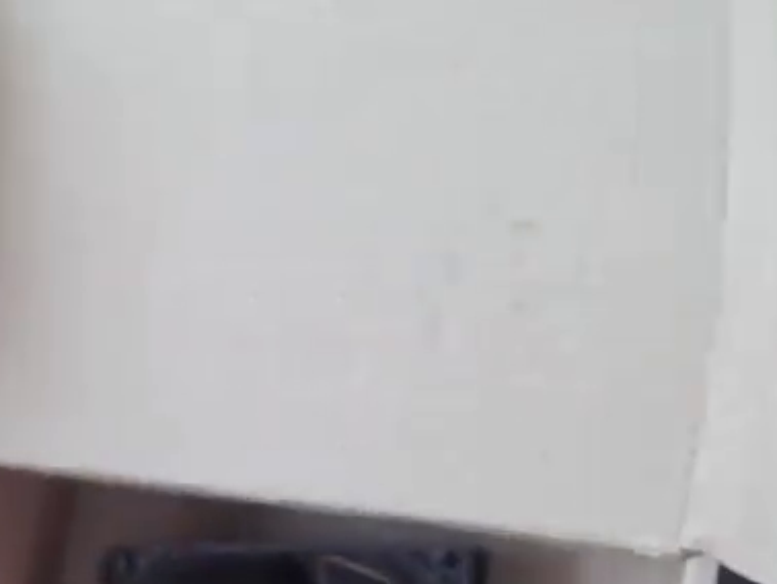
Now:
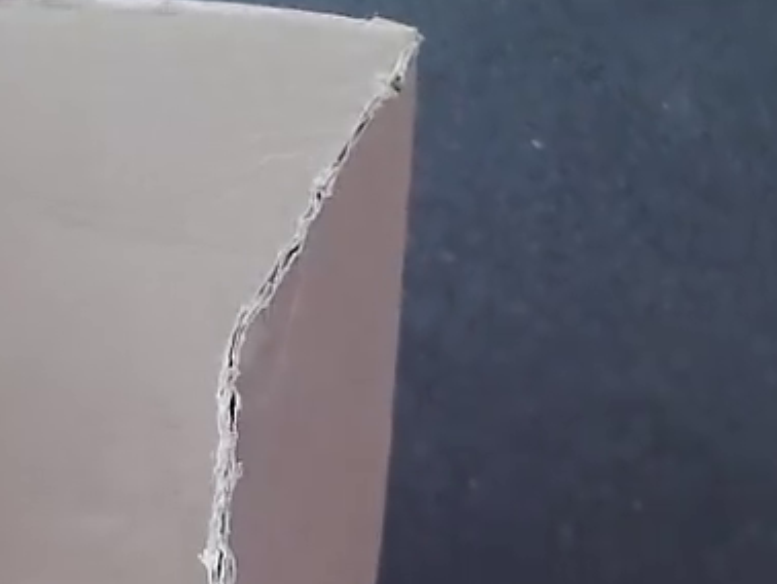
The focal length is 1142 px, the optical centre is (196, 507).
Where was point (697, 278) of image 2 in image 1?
out of view
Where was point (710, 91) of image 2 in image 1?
out of view
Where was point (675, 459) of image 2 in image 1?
out of view
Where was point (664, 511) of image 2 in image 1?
out of view
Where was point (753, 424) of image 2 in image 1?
out of view
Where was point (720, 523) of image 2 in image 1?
out of view
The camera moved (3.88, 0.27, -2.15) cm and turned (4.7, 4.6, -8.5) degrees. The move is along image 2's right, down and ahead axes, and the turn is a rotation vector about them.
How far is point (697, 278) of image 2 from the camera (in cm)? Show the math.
Match in image 1: out of view, so can't triangulate
Depth by eye ~ 29.0 cm
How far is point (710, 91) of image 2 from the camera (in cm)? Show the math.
Match in image 1: out of view, so can't triangulate
Depth by eye ~ 29.8 cm
